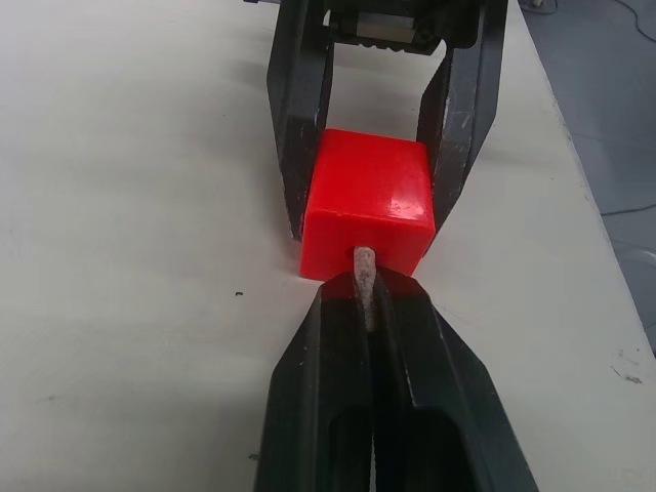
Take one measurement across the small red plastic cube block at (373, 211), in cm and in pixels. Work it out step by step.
Real size ≈ 3.1 cm
Edge pixels: (307, 202), (432, 219)
Size in the image = √((432 − 307)² + (219 − 202)²) = 126 px
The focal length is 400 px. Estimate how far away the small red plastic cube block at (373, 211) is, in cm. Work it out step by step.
Distance from the camera = focal length × real size / size in the image = 400 × 3.1 / 126 = 9.8 cm
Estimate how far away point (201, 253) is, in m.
0.120
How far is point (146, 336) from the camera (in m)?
0.105
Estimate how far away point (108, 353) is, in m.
0.101
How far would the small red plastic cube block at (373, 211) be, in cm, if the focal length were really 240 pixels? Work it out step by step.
Distance from the camera = focal length × real size / size in the image = 240 × 3.1 / 126 = 5.9 cm
